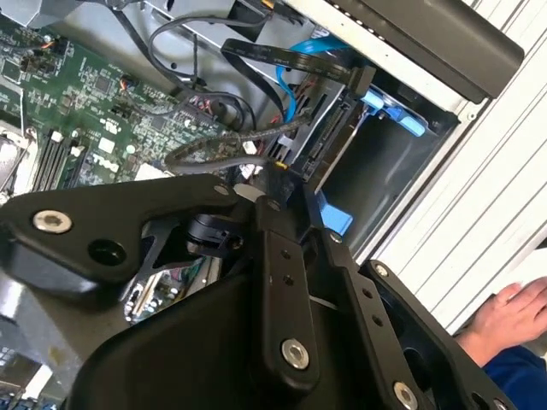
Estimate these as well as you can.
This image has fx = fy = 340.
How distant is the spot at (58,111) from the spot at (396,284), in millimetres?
346

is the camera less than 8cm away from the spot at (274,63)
no

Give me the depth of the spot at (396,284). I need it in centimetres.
11.5

